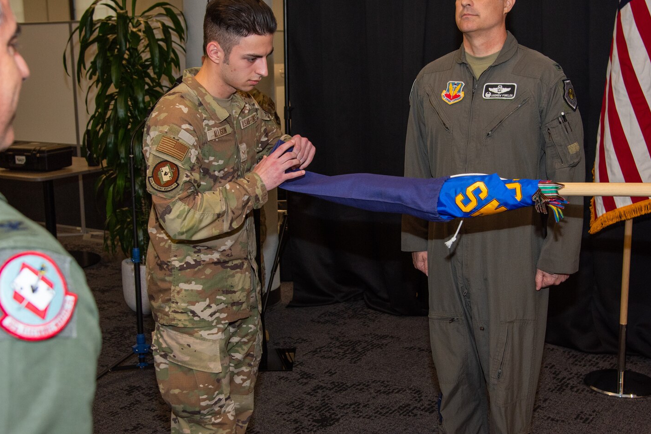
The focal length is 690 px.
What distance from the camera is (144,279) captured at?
435 cm

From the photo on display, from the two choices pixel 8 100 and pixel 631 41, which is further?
pixel 631 41

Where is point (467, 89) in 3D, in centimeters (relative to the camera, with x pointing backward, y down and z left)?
(-224, -42, -47)

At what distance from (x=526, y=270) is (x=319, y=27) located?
266cm

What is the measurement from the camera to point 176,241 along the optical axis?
81.7 inches

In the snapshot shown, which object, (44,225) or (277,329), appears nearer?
(277,329)

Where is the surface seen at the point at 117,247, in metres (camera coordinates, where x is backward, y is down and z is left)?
(-6.06, 0.26, 1.82)

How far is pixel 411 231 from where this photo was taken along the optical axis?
2512mm

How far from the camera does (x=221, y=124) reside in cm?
207

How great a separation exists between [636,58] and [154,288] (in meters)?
2.31

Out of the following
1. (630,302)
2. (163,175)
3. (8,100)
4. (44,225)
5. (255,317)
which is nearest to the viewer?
(8,100)

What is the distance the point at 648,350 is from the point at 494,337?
6.05ft

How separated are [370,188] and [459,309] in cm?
52

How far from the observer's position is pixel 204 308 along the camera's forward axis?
81.9 inches

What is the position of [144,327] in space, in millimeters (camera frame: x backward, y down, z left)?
(-4112, 654, 1077)

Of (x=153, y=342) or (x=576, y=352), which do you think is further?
(x=576, y=352)

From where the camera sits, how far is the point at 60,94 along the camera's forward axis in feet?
20.7

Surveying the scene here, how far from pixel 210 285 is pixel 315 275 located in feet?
8.38

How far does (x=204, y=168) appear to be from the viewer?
2.06 metres

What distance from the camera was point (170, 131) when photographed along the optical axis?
1.93 metres

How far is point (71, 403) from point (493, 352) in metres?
1.64

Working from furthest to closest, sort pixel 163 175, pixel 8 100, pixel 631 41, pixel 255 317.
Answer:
pixel 631 41 > pixel 255 317 > pixel 163 175 > pixel 8 100

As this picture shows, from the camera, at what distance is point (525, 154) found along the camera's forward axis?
2.19m
